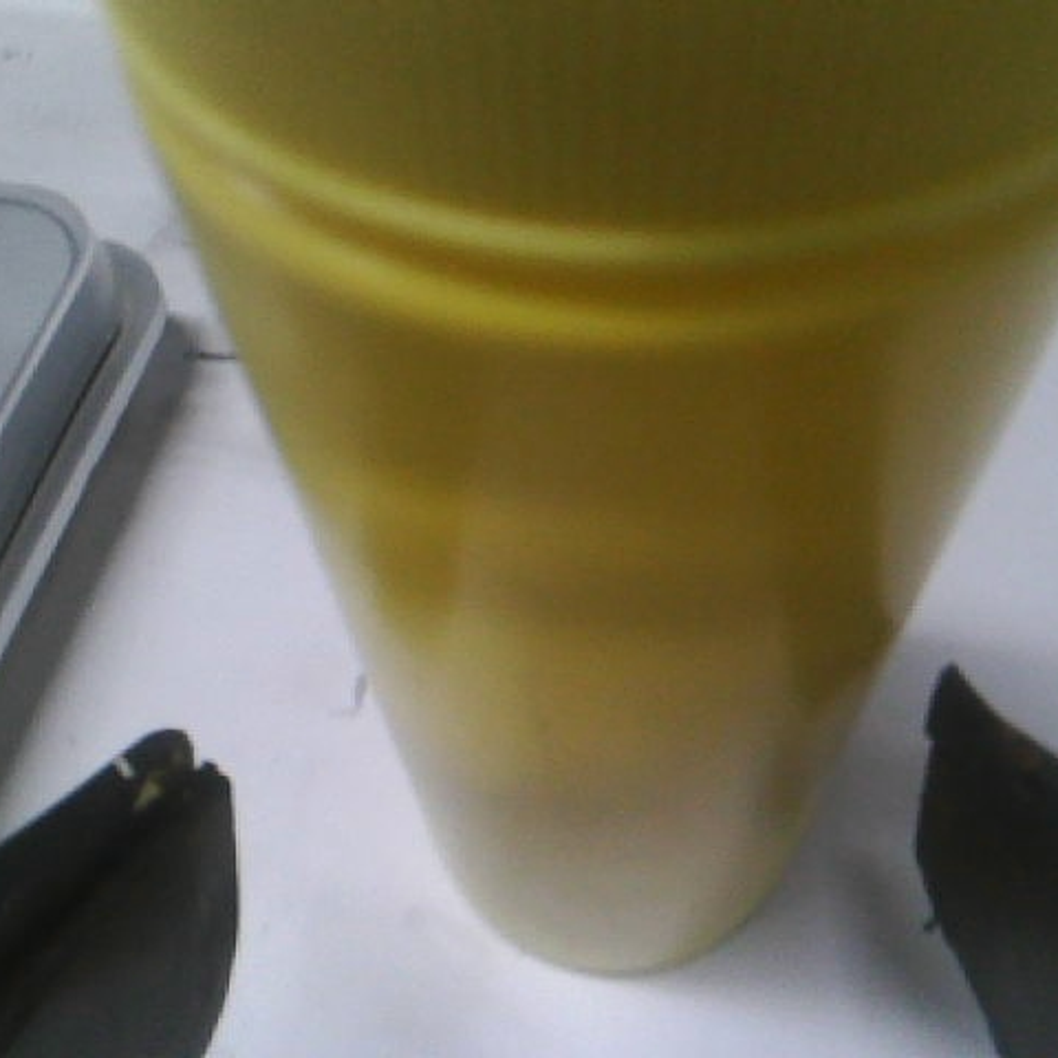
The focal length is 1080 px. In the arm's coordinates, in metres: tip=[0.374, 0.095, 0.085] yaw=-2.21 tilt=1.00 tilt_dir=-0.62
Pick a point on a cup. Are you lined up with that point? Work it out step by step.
Cup: pixel (638, 309)
Going straight down, the gripper lands at: (574, 801)
Gap right in the picture ≈ 0.006 m
Gap up in the picture ≈ 0.000 m
Picture right, in the arm's axes = (cos(yaw), sin(yaw)) = (cos(-2.21), sin(-2.21)) = (-0.597, -0.803)
Picture up, in the arm's axes = (-sin(yaw), cos(yaw)) = (0.803, -0.597)
Move = gap right × picture right + gap up × picture up = 0.006 × (-0.597, -0.803) + 0.000 × (0.803, -0.597) = (-0.004, -0.005) m
New position = tip + move = (0.374, 0.095) + (-0.004, -0.005) = (0.370, 0.090) m
Length of the move = √((-0.004)² + (-0.005)²) = 0.006 m
Lined up (within 0.02 m)? 0.006 < 0.02, so yes
